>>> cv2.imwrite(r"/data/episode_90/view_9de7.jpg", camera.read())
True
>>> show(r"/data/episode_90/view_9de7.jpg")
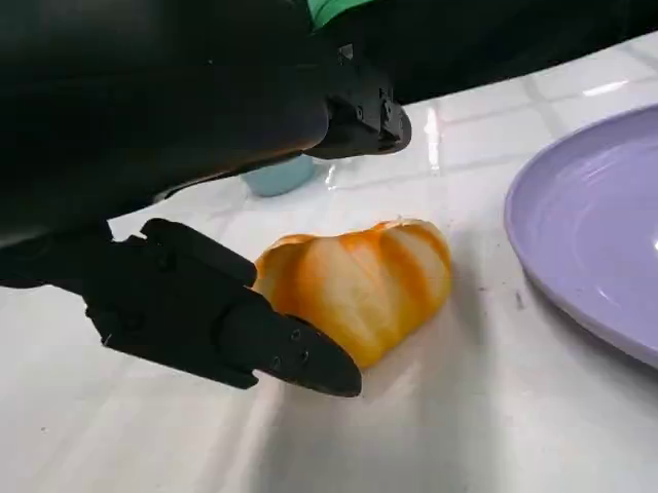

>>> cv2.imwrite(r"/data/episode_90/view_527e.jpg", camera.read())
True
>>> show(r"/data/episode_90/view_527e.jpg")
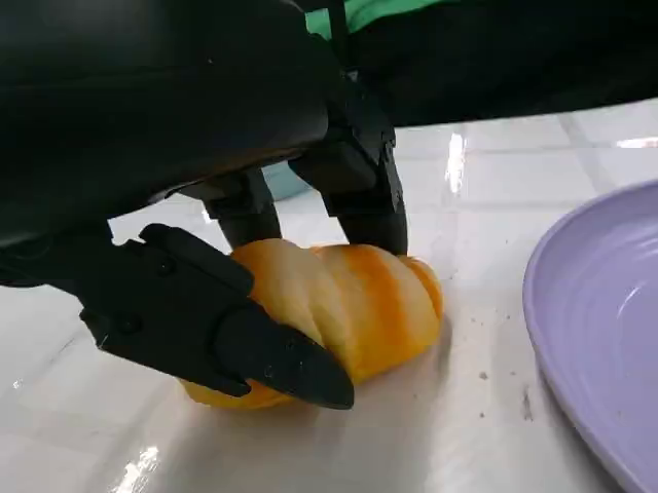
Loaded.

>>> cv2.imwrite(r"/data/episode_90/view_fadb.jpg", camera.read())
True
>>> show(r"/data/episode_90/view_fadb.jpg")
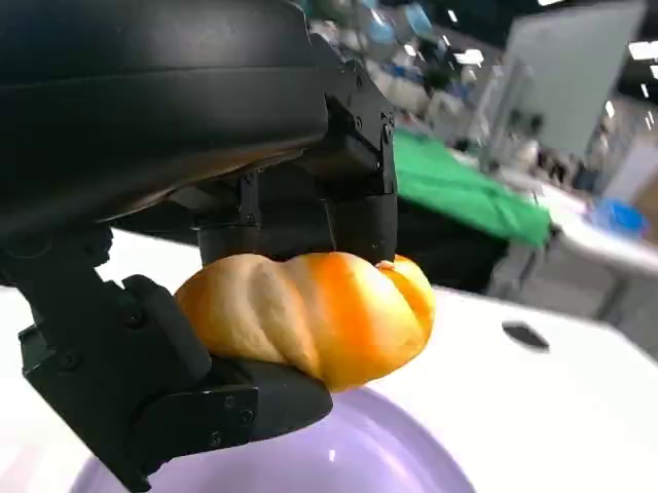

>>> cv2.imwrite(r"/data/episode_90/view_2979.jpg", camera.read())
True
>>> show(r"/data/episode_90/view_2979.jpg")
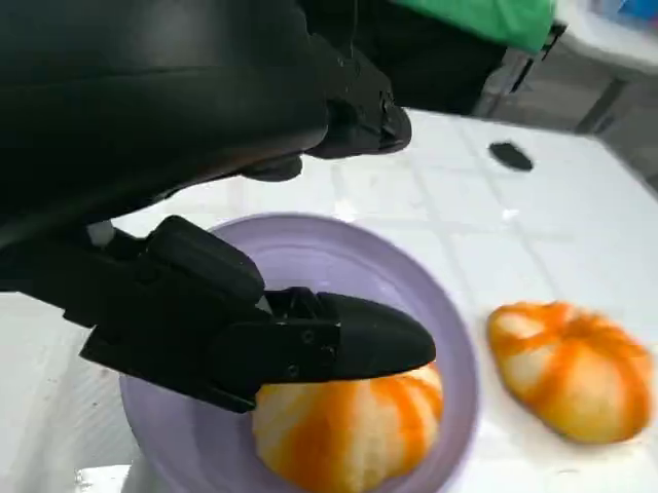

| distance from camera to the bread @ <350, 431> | 176 millimetres |
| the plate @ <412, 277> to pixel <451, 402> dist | 88 millimetres |
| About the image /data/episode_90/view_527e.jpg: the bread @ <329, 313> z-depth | 122 millimetres |
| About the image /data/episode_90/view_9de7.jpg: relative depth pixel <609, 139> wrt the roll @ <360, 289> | 54 millimetres |
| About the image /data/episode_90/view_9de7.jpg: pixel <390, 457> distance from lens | 144 millimetres |
